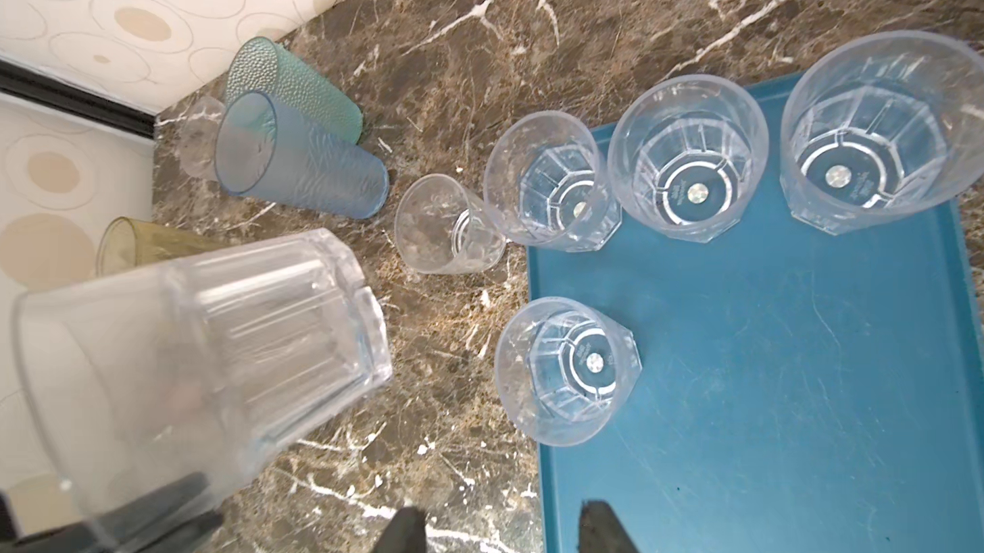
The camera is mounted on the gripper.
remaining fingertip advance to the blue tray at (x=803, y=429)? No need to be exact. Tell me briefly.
Estimated 156 mm.
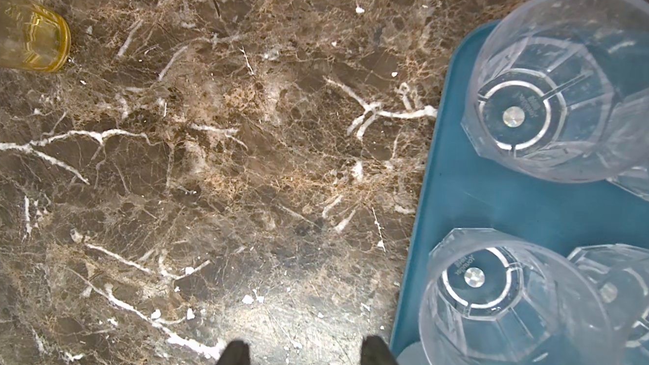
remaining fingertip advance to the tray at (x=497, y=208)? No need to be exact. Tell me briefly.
Estimated 142 mm.
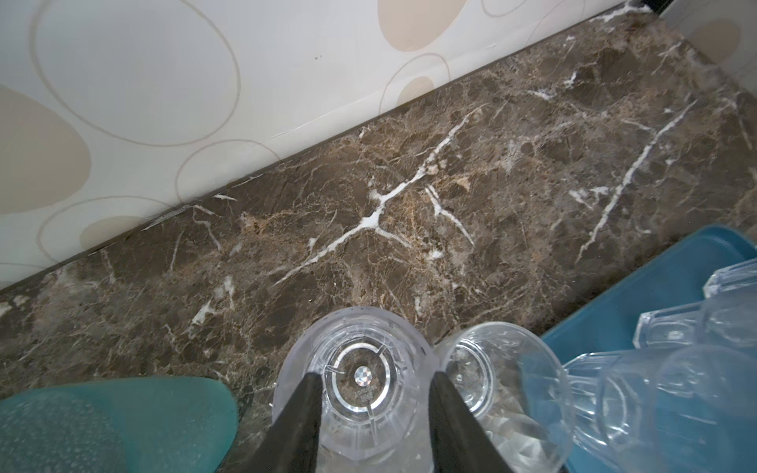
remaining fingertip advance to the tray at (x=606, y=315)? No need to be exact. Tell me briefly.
Estimated 114 mm.
